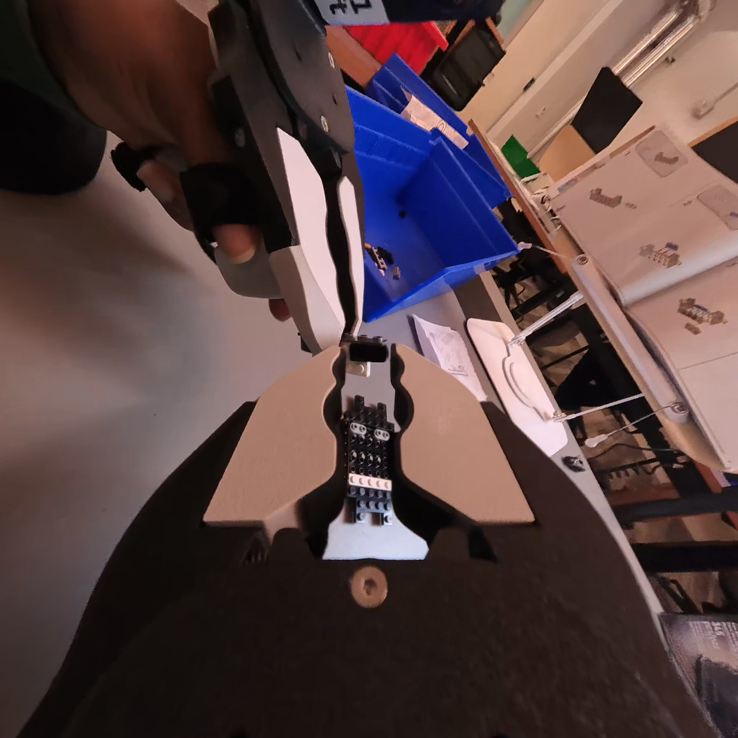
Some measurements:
Prompt: Is the gap between the camera and the point at (86, 511) smaller than 9 centimetres?
Response: no

Prompt: What's the camera's distance to the point at (514, 80) (cm)? Roughly is fine.
Response: 418

Prompt: Find the real distance, not the image one, between the point at (48, 737) and the point at (514, 80). Answer in cm. Roughly is fine.
Response: 605

Prompt: Check whether the distance from the camera to the point at (582, 387) exceeds 300 centimetres.
Response: no

Prompt: Find the difference in distance from the camera, the point at (711, 77) versus the point at (501, 151). Answer in cm. Roughly is fine.
Response: 111

Prompt: What's the z-distance of the point at (702, 147) from the camera (cm)? Roughly is fine.
Response: 34

Prompt: Tell me how far into the scene the point at (48, 737) sits, measured from the camera. Answer in cm. Roughly is fine.
Response: 4

Prompt: Between the point at (501, 151) and the point at (711, 77), what's the distance (cm)? Roughly is fine.
Response: 326

